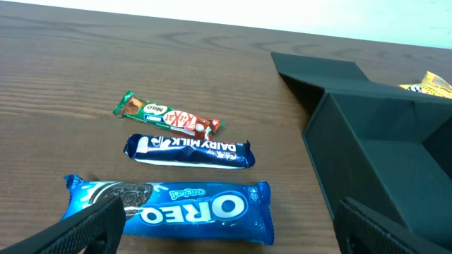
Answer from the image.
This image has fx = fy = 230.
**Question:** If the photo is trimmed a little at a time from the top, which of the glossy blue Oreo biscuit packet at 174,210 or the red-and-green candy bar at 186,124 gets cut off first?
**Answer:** the red-and-green candy bar

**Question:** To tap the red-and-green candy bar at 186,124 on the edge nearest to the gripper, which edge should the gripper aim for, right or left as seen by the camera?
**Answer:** right

